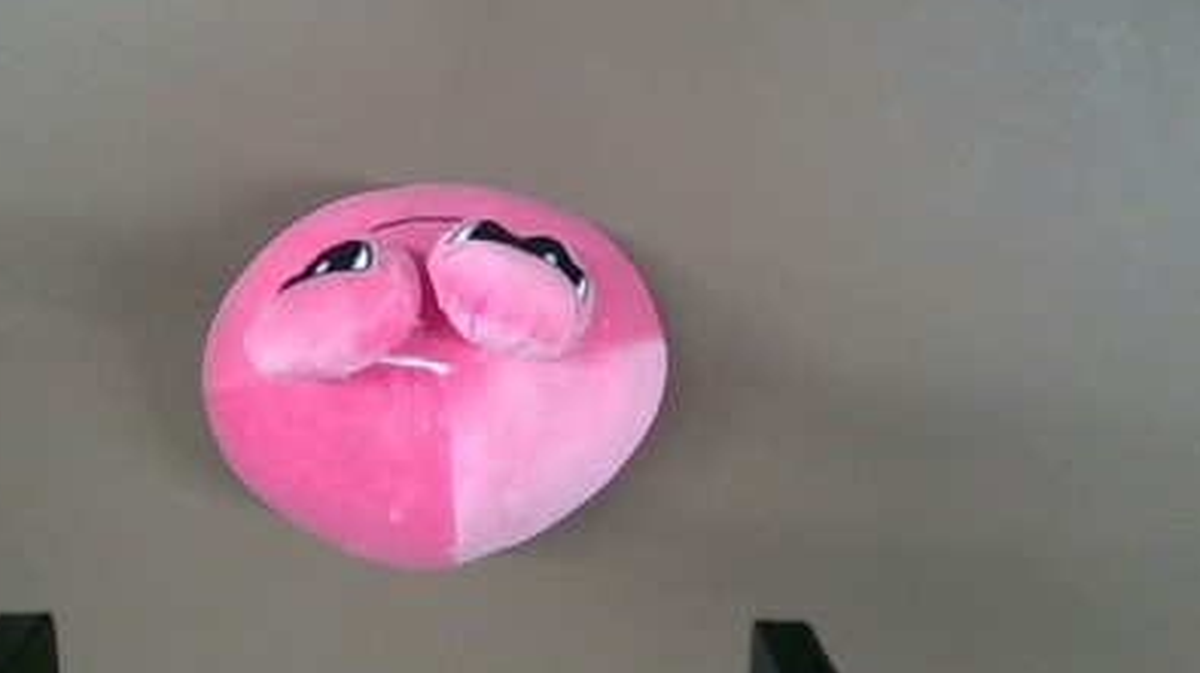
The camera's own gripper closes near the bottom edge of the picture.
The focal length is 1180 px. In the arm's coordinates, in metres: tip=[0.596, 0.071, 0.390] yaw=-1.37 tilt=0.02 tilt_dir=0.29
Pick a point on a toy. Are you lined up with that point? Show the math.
Toy: at (437, 366)
Going straight down, the gripper lands at: (458, 326)
Error right in the picture: about -0.008 m
Error up in the picture: about -0.015 m
Picture right, in the arm's axes = (cos(yaw), sin(yaw)) = (cos(-1.37), sin(-1.37)) = (0.199, -0.980)
Picture up, in the arm's axes = (-sin(yaw), cos(yaw)) = (0.980, 0.199)
Move = error right * picture right + error up * picture up = -0.008 * (0.199, -0.980) + (-0.015) * (0.980, 0.199) = (-0.016, 0.005) m
Target = tip + move = (0.596, 0.071) + (-0.016, 0.005) = (0.580, 0.076) m
Distance to move = sqrt((-0.016)^2 + 0.005^2) = 0.017 m
Lined up (within 0.02 m)? 0.017 < 0.02, so yes
